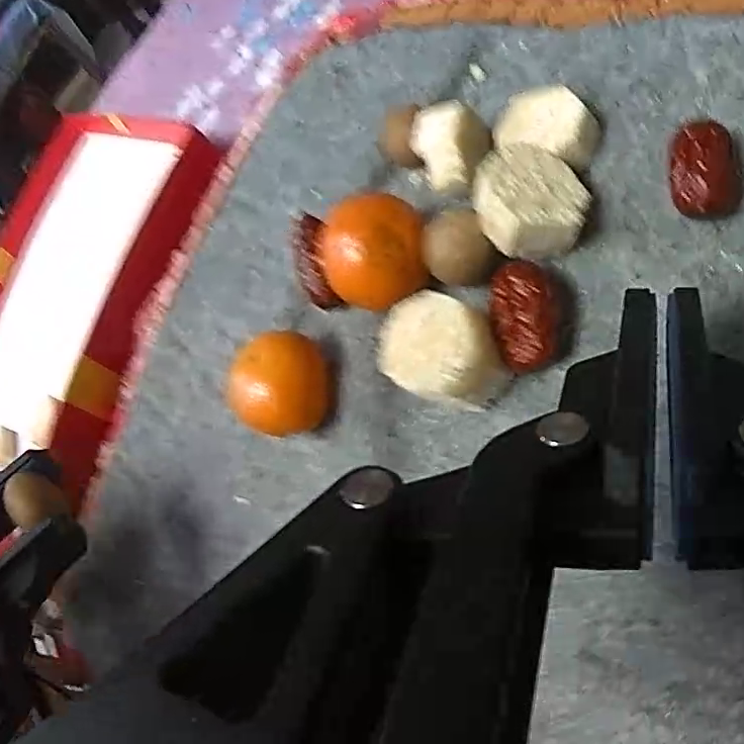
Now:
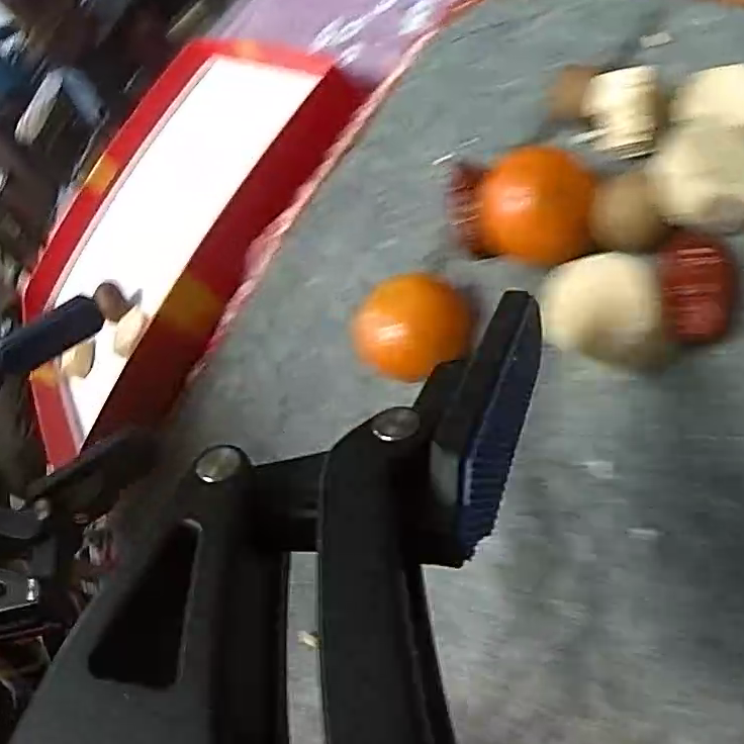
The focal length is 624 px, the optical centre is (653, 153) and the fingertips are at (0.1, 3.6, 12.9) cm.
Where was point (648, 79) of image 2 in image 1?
[462, 114]
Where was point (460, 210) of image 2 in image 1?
[309, 263]
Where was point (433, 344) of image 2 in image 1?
[297, 398]
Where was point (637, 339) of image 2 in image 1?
[470, 373]
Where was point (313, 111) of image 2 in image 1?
[179, 180]
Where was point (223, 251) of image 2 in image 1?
[114, 330]
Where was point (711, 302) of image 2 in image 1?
[534, 329]
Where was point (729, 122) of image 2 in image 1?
[544, 148]
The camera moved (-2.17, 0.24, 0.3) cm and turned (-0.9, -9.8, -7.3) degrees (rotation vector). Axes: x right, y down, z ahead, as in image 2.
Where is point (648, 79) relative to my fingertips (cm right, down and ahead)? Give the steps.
Match in image 1: (462, 114)
Lens distortion: too large to triangulate
Depth ≈ 18.4 cm
Right of the camera = (x − centre x) × depth ÷ focal length = (648 − 653) × 18.4 ÷ 624 = -0.1 cm
Down from the camera = (y − centre y) × depth ÷ focal length = (79 − 153) × 18.4 ÷ 624 = -2.2 cm
From the fingertips = (right, down, depth) − fingertips = (-0.1, -2.2, 18.4) − (0.1, 3.6, 12.9) = (-0.2, -5.8, 5.5) cm
If I closed now, would that point be between the fingertips? no
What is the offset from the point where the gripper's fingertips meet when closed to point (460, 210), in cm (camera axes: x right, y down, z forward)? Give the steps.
Match in image 1: (309, 263)
Lens distortion: too large to triangulate
Depth ≈ 18.6 cm
Right of the camera ≈ -6.0 cm
Down from the camera ≈ 1.8 cm
From the fingertips = (right, down, depth) − fingertips = (-6.0, 1.8, 18.6) − (0.1, 3.6, 12.9) = (-6.1, -1.8, 5.7) cm
If I closed now, would that point be between the fingertips? no
